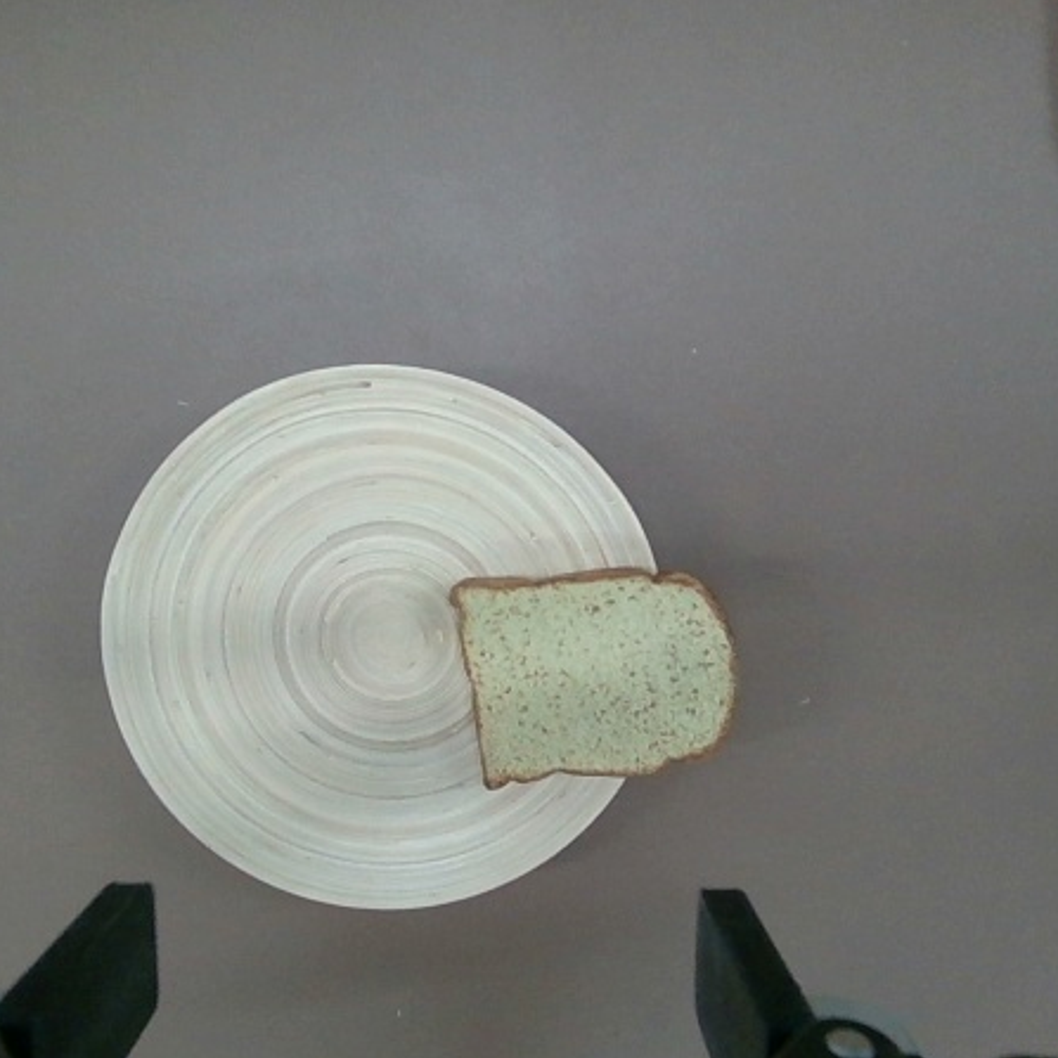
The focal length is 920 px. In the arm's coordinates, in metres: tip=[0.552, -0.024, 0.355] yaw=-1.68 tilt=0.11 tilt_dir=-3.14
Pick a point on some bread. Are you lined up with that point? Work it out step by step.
Bread: at (604, 673)
Spot straight below the gripper: (461, 551)
Error right in the picture ≈ 0.074 m
Error up in the picture ≈ -0.059 m
Picture right, in the arm's axes = (cos(yaw), sin(yaw)) = (cos(-1.68), sin(-1.68)) = (-0.109, -0.994)
Picture up, in the arm's axes = (-sin(yaw), cos(yaw)) = (0.994, -0.109)
Move = error right × picture right + error up × picture up = 0.074 × (-0.109, -0.994) + (-0.059) × (0.994, -0.109) = (-0.067, -0.067) m
Goal = tip + move = (0.552, -0.024) + (-0.067, -0.067) = (0.485, -0.091) m
Length of the move = √((-0.067)² + (-0.067)²) = 0.095 m
Lined up (within 0.02 m)? 0.095 ≥ 0.02, so no
